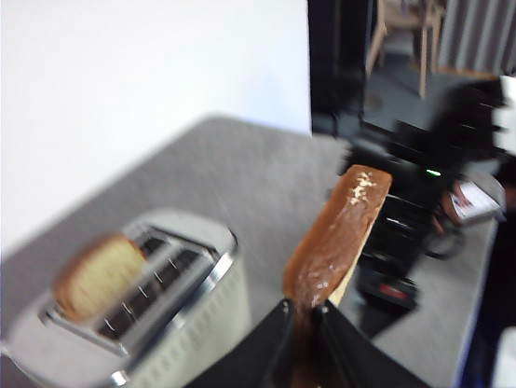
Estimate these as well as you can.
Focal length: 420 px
Input: To sit in the horizontal centre of the image, should the bread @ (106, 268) move right or left?
Output: right
Input: Using the wrist camera's axes, express the position of the bread @ (106, 268) relative to the toaster @ (183, 314) as left/right, up/down and forward/back distances. A rough figure will do.
Output: 91 mm to the left; 47 mm up; 24 mm forward
Input: For grasp planning: is the width of the bread less than 150 mm?
Output: yes
